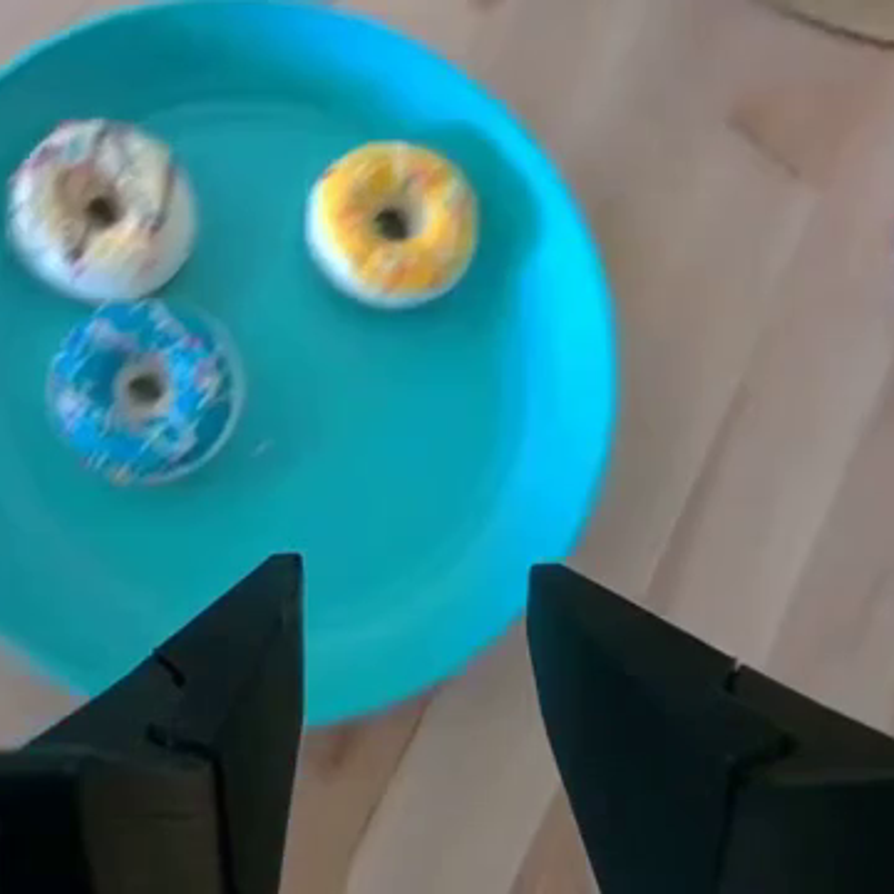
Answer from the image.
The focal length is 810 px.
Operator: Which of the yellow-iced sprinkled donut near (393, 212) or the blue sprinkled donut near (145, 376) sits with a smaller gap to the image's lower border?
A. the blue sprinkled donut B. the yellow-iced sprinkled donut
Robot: A.
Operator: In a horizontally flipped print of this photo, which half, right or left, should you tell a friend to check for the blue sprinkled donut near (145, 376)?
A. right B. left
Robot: A.
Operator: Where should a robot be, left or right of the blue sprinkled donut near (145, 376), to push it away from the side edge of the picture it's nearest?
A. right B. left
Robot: B.
